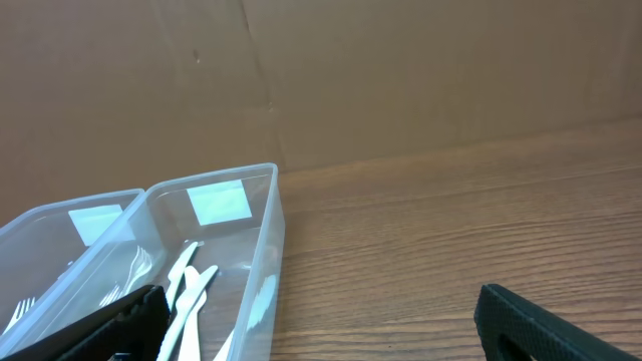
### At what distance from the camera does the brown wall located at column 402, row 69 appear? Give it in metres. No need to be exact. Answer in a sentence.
Measured from the camera, the brown wall located at column 402, row 69 is 0.56 metres away.

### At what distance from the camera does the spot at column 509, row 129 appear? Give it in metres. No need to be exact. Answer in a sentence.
Measured from the camera, the spot at column 509, row 129 is 0.60 metres away.

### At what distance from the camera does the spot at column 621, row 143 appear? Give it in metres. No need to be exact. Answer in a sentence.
Measured from the camera, the spot at column 621, row 143 is 0.51 metres away.

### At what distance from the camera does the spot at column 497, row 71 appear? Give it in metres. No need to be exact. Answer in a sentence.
Measured from the camera, the spot at column 497, row 71 is 0.56 metres away.

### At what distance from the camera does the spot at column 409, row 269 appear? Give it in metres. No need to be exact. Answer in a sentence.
Measured from the camera, the spot at column 409, row 269 is 0.36 metres away.

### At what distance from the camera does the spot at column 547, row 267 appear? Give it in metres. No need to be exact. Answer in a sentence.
Measured from the camera, the spot at column 547, row 267 is 0.33 metres away.

